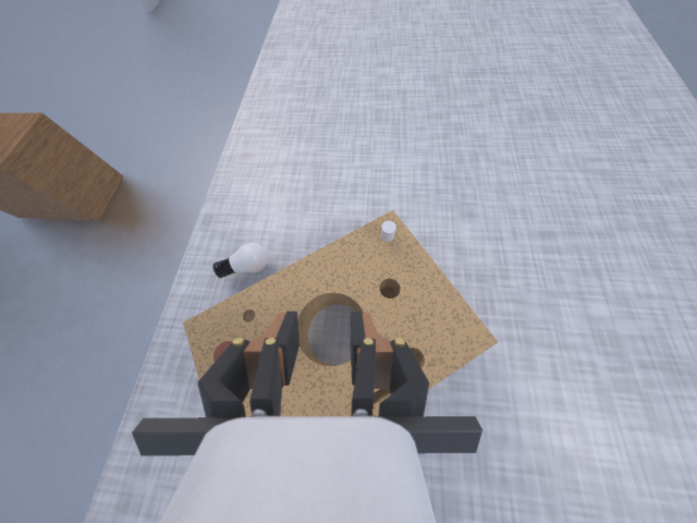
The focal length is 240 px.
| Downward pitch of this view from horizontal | 67° |
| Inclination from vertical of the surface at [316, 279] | 90° |
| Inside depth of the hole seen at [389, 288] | 2.3 cm |
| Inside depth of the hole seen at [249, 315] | 0.5 cm |
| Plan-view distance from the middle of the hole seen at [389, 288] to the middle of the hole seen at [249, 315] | 11.4 cm |
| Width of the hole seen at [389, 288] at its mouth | 1.7 cm |
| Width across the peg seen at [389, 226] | 1.2 cm |
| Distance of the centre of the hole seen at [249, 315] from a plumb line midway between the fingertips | 6.9 cm |
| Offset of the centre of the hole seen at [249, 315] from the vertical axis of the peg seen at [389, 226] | 13.2 cm |
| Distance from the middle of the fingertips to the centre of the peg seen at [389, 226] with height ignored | 9.6 cm |
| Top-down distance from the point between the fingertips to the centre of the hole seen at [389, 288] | 5.8 cm |
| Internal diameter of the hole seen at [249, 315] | 1.0 cm |
